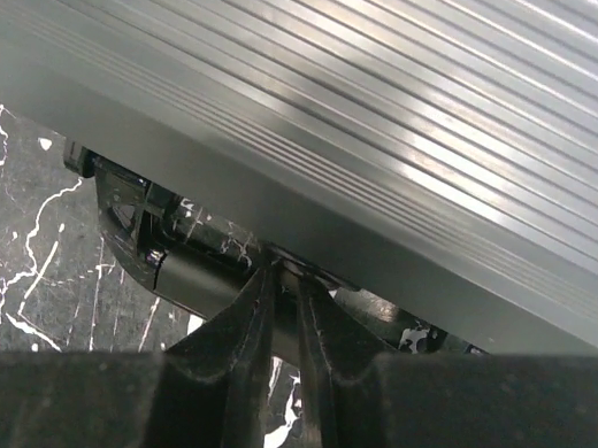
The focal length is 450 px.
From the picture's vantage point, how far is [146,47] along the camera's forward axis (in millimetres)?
72

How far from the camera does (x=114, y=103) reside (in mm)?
73

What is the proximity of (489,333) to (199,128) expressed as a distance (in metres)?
0.061

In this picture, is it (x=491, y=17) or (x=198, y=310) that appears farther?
(x=198, y=310)

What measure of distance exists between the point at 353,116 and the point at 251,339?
0.046m

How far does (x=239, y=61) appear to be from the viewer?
72 millimetres

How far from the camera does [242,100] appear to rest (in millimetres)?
73

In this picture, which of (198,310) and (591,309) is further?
(198,310)

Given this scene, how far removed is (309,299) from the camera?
0.375 ft

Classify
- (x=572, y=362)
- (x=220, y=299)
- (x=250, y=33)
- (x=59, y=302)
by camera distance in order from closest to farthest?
1. (x=572, y=362)
2. (x=250, y=33)
3. (x=220, y=299)
4. (x=59, y=302)

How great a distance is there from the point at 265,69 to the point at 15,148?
149 mm

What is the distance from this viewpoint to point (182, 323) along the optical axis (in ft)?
0.599

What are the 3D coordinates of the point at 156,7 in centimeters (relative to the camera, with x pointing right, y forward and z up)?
(-2.3, 7.1, 3.5)

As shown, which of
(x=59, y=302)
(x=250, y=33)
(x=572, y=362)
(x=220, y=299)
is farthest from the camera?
(x=59, y=302)

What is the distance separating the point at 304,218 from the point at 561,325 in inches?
1.82

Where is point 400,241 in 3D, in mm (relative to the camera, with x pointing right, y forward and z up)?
(17, 74, -3)

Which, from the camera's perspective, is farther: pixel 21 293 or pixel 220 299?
pixel 21 293

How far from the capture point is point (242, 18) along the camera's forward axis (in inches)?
2.79

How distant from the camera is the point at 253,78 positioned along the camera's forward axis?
0.072 meters

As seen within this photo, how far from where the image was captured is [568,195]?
74mm

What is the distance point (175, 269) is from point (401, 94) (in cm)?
10.6

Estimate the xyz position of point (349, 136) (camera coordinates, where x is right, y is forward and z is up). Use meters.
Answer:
(0.008, 0.074, 0.014)

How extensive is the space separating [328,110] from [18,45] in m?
0.052
